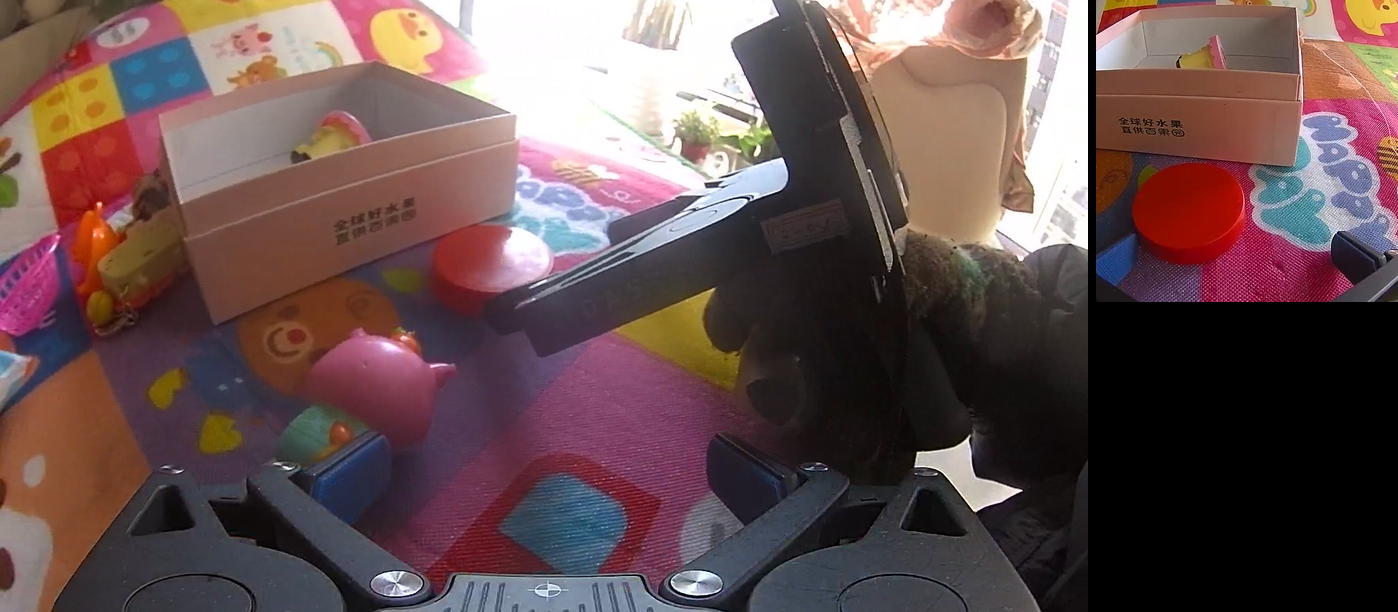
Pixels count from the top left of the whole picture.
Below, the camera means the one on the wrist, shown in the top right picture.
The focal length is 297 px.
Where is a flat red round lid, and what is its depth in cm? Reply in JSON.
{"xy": [1189, 208], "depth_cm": 15.6}
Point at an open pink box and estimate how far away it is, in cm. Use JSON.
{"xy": [1175, 129], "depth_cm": 19.4}
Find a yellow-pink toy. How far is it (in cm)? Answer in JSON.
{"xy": [1204, 57], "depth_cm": 24.5}
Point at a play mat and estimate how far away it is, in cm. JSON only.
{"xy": [1369, 212], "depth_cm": 16.6}
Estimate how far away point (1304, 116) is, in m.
0.245
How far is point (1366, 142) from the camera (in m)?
0.215
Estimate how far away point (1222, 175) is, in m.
0.173
